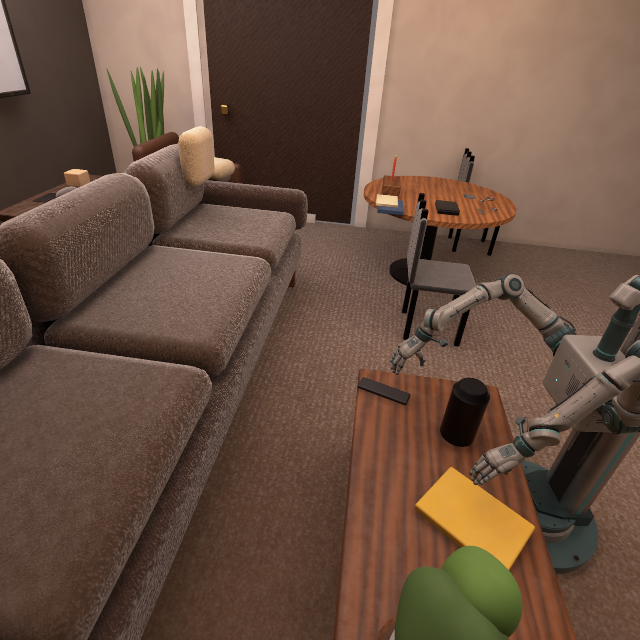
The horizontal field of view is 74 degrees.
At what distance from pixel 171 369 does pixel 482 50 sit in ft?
13.024

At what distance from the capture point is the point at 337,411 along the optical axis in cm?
242.5

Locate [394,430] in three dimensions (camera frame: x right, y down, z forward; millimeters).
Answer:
(287, 425, 1633)

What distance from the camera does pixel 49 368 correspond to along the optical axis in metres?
1.589

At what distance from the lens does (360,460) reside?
4.943ft

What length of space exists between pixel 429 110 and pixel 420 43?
56.8 centimetres

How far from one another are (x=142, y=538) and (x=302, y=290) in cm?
249.3

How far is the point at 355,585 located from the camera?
1160 millimetres

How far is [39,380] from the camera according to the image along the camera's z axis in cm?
153.3

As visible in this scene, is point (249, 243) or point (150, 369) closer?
point (150, 369)

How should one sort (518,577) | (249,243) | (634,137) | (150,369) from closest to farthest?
1. (518,577)
2. (150,369)
3. (249,243)
4. (634,137)

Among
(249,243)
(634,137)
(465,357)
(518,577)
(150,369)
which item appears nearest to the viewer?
(518,577)

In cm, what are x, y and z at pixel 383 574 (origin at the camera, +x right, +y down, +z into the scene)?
(17.8, 71.2, 118.8)

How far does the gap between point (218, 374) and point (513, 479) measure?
1236 millimetres

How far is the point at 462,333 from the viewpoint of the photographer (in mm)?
2947

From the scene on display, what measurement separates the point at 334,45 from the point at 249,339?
3.240 meters

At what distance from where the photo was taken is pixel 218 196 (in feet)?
10.658

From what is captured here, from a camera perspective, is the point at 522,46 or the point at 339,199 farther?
the point at 339,199

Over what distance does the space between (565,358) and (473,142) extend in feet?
11.054

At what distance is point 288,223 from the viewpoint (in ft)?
9.930

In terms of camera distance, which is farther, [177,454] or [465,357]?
[465,357]

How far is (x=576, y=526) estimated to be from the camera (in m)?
1.870

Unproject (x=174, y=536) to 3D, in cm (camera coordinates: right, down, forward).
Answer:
(-47.4, 70.6, 138.4)
